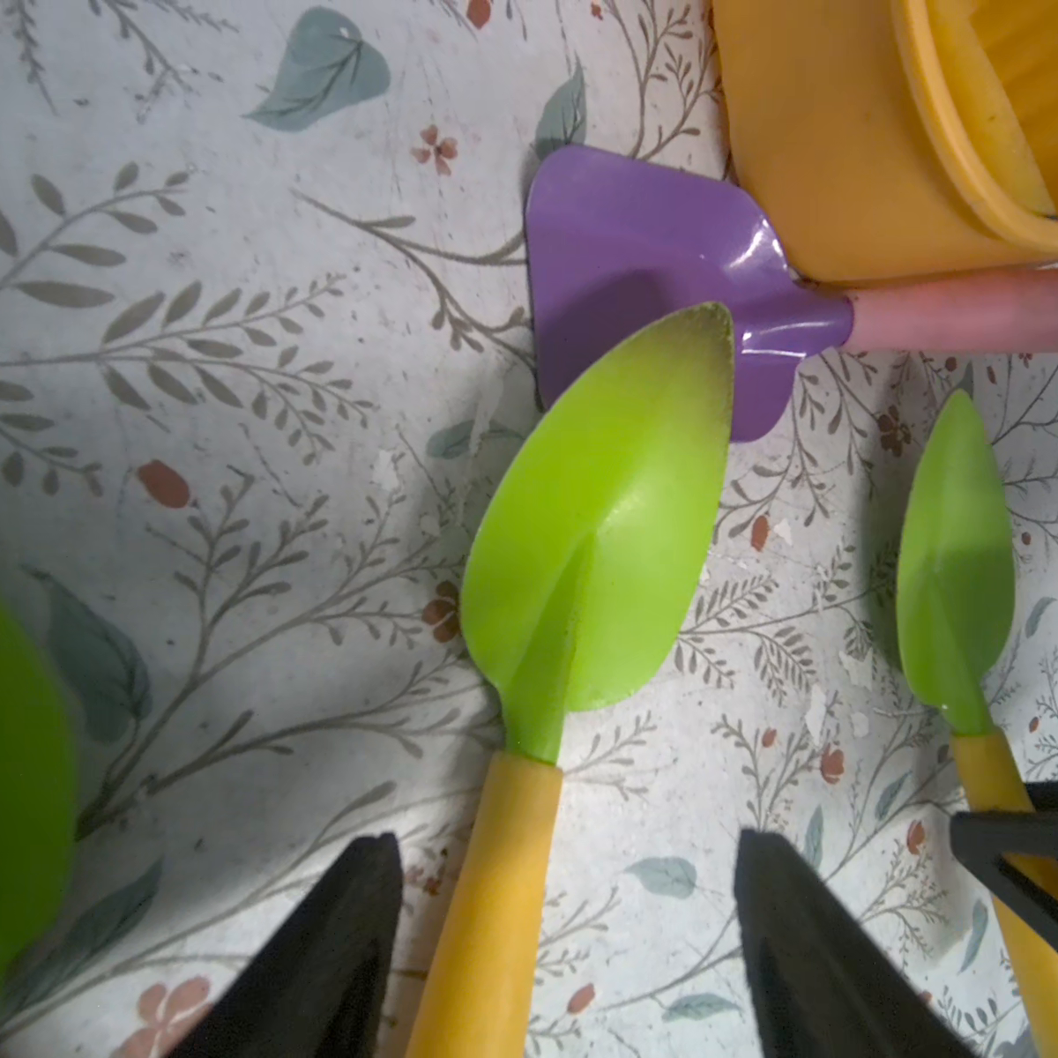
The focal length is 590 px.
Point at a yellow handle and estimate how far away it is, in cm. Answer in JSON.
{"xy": [475, 1004], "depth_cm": 11.6}
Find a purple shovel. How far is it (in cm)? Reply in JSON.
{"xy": [645, 240], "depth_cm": 16.4}
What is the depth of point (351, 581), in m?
0.126
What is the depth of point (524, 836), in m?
0.128
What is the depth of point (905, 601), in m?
0.205
